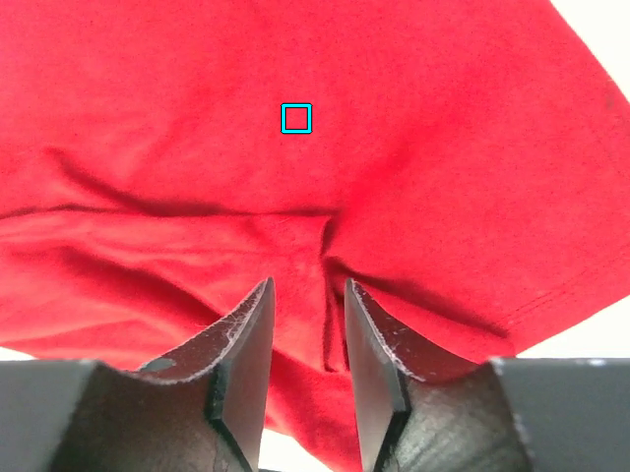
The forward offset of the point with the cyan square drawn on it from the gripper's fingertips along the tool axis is 7.4 cm.
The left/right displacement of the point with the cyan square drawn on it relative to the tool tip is 0.5 cm to the left.
